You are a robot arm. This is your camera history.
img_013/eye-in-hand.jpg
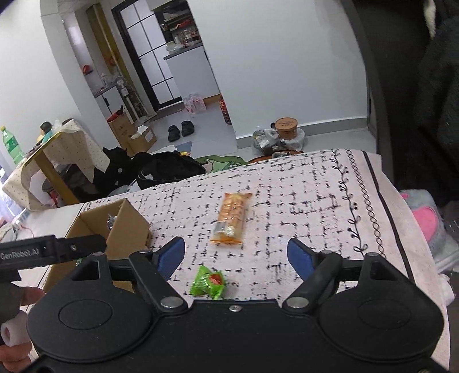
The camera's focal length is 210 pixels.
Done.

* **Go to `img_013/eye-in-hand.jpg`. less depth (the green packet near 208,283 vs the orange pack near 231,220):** The green packet.
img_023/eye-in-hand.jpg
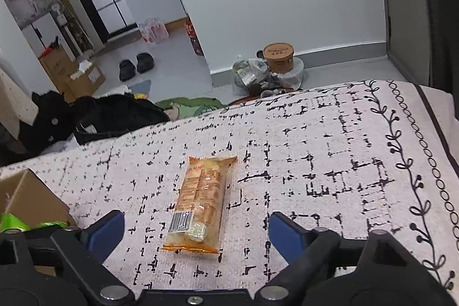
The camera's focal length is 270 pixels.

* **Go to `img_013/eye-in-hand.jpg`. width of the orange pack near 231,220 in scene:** 1.6 in.
